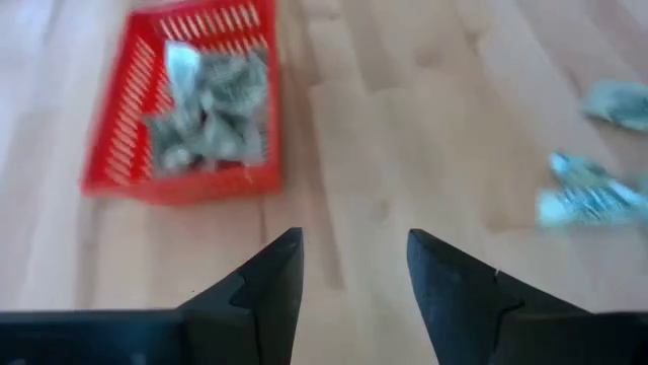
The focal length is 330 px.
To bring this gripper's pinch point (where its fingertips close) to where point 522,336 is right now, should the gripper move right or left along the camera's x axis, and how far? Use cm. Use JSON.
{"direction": "right", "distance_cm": 2.2}

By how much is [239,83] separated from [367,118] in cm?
9.2

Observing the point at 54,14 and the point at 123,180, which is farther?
the point at 54,14

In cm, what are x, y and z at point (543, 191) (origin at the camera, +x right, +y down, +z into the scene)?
(13.1, 0.3, 19.7)

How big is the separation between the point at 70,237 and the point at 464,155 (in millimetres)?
281

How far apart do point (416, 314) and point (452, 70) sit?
6.91 inches

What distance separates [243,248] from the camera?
8.27 inches

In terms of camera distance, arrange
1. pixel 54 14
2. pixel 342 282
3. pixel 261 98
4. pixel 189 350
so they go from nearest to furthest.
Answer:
1. pixel 189 350
2. pixel 342 282
3. pixel 261 98
4. pixel 54 14

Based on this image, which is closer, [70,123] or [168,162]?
[168,162]

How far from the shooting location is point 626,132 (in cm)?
20.3

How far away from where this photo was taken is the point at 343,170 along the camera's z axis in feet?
0.731

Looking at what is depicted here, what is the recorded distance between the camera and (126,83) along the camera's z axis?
0.726ft

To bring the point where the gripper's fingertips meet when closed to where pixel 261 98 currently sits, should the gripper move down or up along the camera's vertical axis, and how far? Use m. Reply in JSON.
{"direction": "up", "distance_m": 0.076}

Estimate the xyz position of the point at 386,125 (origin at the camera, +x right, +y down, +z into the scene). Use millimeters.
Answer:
(42, -43, 233)

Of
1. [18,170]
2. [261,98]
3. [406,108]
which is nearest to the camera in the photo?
[261,98]

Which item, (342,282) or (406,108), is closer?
(342,282)

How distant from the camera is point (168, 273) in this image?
0.211 meters

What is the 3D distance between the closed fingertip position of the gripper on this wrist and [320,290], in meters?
0.094

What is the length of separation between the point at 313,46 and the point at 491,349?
263 mm

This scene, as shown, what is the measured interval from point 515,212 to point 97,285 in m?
0.269

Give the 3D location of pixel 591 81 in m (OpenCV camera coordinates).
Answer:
(0.182, -0.071, 0.222)

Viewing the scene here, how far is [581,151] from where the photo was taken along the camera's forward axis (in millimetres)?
203

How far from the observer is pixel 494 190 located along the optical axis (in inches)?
7.94

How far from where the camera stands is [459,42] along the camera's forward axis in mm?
254

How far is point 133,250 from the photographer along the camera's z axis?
8.71 inches

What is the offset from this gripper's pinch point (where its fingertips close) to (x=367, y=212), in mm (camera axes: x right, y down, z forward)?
(15, -2, 99)

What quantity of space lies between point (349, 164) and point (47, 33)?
36.0 centimetres
